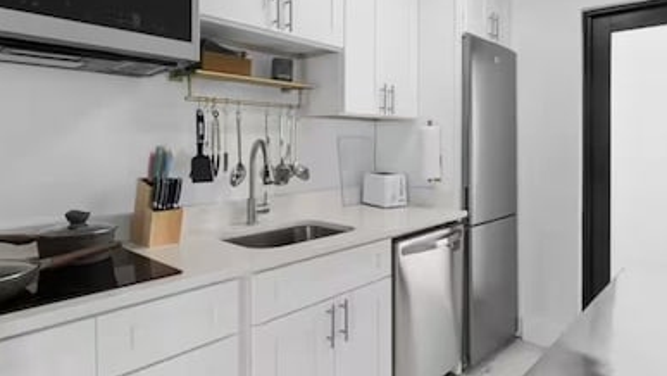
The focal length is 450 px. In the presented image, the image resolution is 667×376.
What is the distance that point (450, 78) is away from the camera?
250 cm

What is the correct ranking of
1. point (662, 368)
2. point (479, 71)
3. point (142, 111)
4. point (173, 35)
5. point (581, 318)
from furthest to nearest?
point (479, 71) → point (142, 111) → point (173, 35) → point (581, 318) → point (662, 368)

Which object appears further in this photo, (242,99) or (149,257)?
(242,99)

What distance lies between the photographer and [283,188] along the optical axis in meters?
2.38

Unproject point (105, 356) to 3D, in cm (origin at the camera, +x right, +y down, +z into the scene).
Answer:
(-55, 41, 122)

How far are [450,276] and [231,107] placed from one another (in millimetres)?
1409

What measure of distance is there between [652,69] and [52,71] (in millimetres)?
2955

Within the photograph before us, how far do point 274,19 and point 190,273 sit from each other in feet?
3.66

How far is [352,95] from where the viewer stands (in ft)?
7.42

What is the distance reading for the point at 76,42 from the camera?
1.32 m

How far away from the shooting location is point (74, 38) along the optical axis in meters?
1.32

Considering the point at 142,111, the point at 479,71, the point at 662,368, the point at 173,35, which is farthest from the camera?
the point at 479,71

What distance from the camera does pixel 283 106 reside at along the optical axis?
2.31 meters

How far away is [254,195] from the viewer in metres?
2.14

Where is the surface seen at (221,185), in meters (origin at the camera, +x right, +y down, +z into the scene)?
(-0.50, -0.02, 2.13)

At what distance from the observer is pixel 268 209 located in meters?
2.25

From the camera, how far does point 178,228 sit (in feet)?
5.80

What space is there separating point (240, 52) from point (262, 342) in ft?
4.09

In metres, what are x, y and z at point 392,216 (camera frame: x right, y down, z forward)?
(0.32, 0.14, 2.36)

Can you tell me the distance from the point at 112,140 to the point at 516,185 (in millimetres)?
2336

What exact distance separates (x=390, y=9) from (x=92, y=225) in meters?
1.79

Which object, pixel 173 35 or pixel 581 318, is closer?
pixel 581 318

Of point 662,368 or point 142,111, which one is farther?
point 142,111
